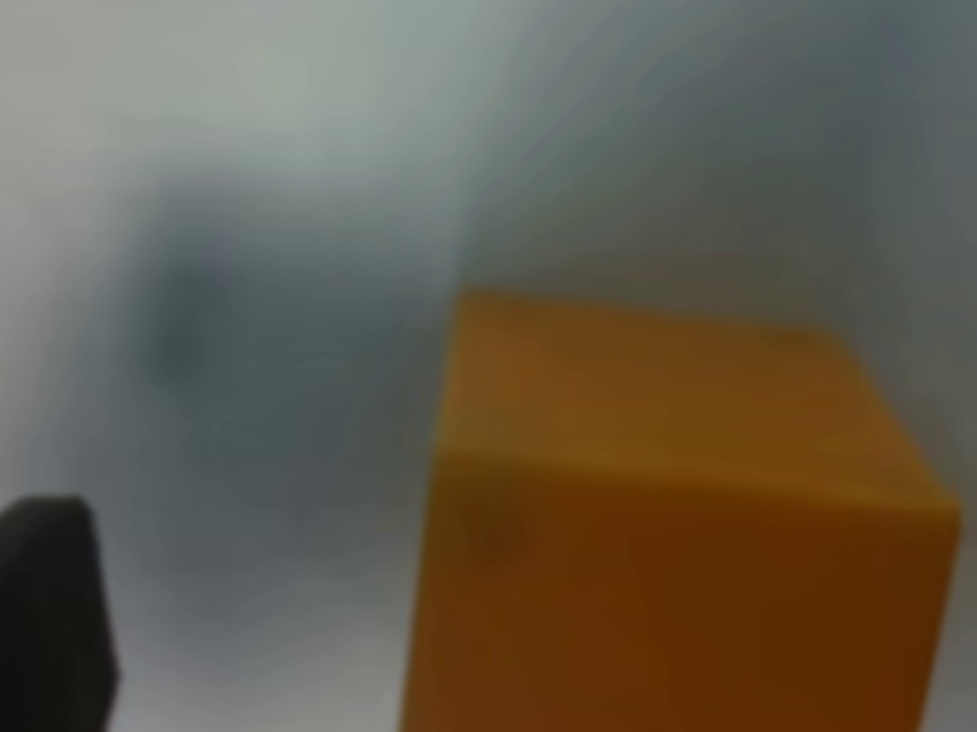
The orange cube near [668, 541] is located 2.9 cm from the end effector's fingertips.
